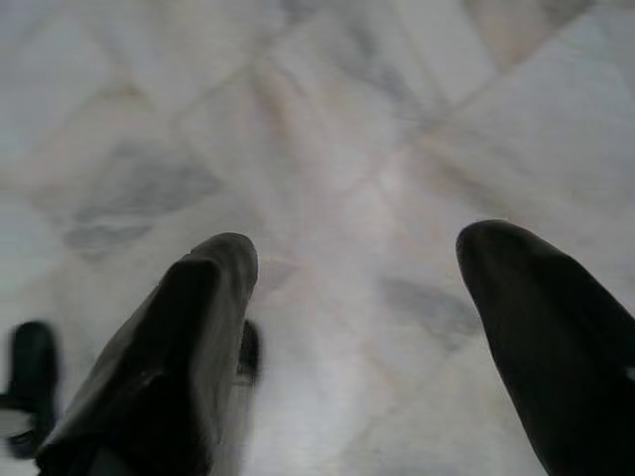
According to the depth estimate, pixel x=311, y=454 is 60.9 cm from the camera.
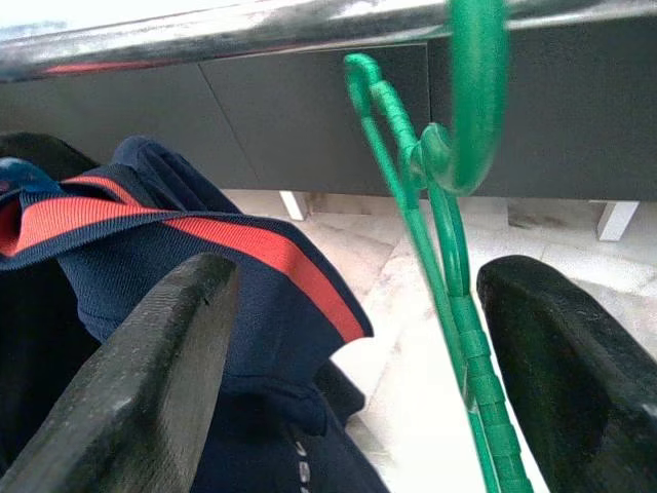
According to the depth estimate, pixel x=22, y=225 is 12.3 cm from the camera.
